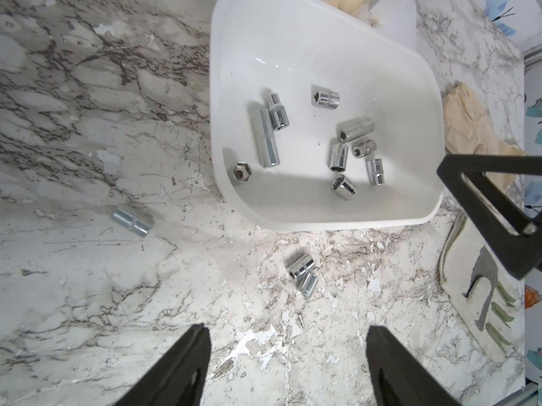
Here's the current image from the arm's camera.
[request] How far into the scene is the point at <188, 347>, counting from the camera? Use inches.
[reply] about 3.2 in
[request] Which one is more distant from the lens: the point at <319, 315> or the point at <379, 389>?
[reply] the point at <319, 315>
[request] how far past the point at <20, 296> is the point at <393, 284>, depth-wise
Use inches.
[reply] about 5.4 in
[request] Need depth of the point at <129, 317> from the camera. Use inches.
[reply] about 6.9 in
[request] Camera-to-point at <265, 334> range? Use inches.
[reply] about 8.5 in
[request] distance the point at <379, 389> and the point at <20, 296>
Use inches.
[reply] about 8.2 in
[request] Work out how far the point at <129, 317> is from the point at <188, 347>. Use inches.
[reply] about 4.9 in
